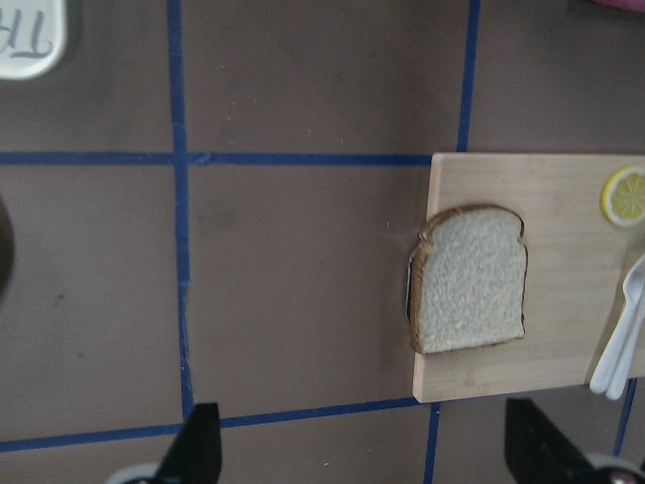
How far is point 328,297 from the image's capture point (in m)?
0.417

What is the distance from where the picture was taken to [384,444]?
0.466 metres

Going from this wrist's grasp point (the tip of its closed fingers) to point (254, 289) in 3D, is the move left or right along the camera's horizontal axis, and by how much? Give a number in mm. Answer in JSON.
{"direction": "left", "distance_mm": 72}

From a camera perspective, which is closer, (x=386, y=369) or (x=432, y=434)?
(x=386, y=369)

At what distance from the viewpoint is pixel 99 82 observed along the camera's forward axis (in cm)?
33.9

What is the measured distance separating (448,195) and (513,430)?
0.955 ft

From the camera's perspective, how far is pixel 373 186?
1.319 ft

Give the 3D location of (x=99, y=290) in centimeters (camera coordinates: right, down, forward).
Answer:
(-18.0, 3.9, 37.4)

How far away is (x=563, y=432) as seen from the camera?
0.514m

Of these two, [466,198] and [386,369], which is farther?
[386,369]

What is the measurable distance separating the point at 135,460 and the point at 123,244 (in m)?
0.196

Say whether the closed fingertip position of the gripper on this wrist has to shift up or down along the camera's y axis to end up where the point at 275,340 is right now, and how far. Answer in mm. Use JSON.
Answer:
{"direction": "down", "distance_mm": 29}

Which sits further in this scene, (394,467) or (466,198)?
(394,467)

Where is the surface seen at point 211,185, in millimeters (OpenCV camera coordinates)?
(-90, -45, 373)

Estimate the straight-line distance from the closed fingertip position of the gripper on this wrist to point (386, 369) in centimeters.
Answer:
29.8

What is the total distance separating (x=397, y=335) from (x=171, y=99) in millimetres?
283

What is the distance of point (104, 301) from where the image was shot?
0.376 metres

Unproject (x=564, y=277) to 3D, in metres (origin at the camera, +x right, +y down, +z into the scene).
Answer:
(0.232, 0.034, 0.452)

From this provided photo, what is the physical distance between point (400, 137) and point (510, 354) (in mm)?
238

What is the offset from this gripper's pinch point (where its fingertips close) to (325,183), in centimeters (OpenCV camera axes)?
(-1.1, -10.7, 23.2)

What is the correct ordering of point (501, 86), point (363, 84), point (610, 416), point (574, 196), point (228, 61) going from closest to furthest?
point (228, 61) → point (363, 84) → point (501, 86) → point (574, 196) → point (610, 416)

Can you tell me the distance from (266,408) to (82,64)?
0.319m

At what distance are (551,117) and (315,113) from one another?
0.710ft

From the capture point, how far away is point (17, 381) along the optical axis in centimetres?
37.6

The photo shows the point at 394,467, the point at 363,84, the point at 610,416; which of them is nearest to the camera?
the point at 363,84

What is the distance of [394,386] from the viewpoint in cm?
45.4

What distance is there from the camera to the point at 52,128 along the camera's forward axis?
13.38 inches
